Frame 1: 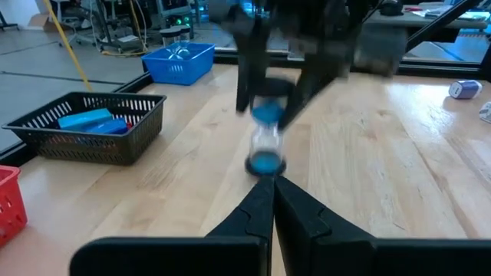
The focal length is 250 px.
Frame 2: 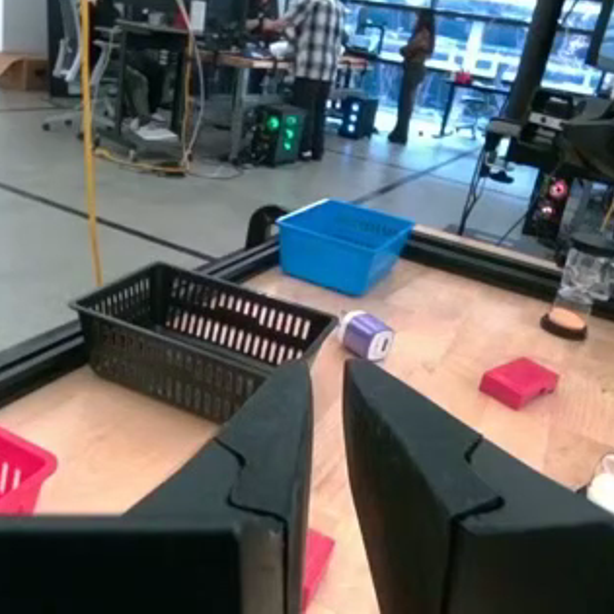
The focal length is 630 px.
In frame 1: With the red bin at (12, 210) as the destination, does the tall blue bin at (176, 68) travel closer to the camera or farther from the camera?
closer
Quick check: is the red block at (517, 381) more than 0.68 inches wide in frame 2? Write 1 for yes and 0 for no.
1
